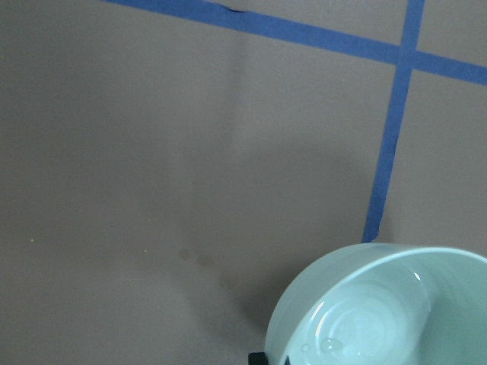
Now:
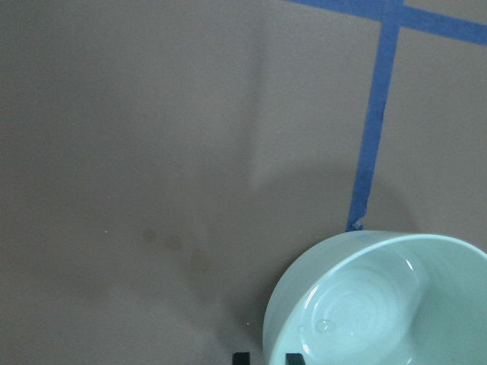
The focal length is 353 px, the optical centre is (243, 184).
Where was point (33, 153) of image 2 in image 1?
[83, 179]
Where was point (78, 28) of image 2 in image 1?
[128, 69]
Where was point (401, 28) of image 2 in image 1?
[413, 71]
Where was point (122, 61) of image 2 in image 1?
[165, 98]
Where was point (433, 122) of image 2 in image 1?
[440, 155]
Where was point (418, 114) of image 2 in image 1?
[427, 147]
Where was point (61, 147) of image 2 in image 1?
[108, 175]
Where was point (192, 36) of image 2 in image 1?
[228, 77]
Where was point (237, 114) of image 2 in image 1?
[264, 146]
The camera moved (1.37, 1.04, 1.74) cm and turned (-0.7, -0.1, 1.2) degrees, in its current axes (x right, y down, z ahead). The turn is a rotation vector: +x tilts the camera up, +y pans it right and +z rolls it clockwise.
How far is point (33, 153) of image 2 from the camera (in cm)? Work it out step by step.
Match in image 1: (83, 179)
Lens distortion: small
Corrected for the turn = (83, 179) rotated by (0.7, 0.1, -1.2) degrees = (84, 178)
Shift in x = 84 - 33 = 51 px
Pixels from centre = 84 - 243 = -159 px
Depth = (focal length · move right - pixels from centre · move ahead) / shift = (353 · 1.37 - (-159) · 1.74) / 51 = (483.61 - (-276.66)) / 51 = 760.27 / 51 = 14.9 cm
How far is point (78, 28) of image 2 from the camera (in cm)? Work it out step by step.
Match in image 1: (128, 69)
Lens distortion: small
Corrected for the turn = (128, 69) rotated by (0.7, 0.1, -1.2) degrees = (126, 67)
Shift in x = 126 - 78 = 48 px
Pixels from centre = 126 - 243 = -117 px
Depth = (focal length · move right - pixels from centre · move ahead) / shift = (353 · 1.37 - (-117) · 1.74) / 48 = (483.61 - (-203.58)) / 48 = 687.19 / 48 = 14.3 cm
